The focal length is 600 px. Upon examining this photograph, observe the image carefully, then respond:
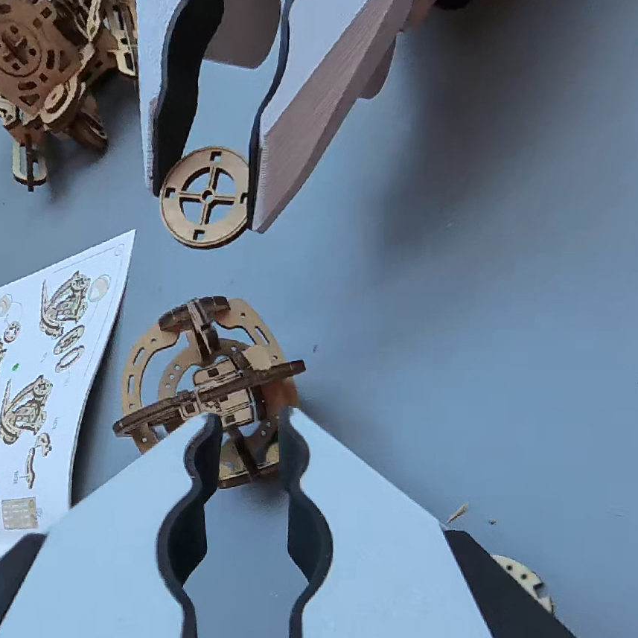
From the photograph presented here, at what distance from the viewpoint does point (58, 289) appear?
0.307 meters

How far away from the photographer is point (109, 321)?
0.268m

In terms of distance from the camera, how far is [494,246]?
0.194 meters

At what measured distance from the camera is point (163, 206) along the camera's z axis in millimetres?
184

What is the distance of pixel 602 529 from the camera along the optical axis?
139mm

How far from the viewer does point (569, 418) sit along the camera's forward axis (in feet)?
0.514

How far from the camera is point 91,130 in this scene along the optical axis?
33.4cm
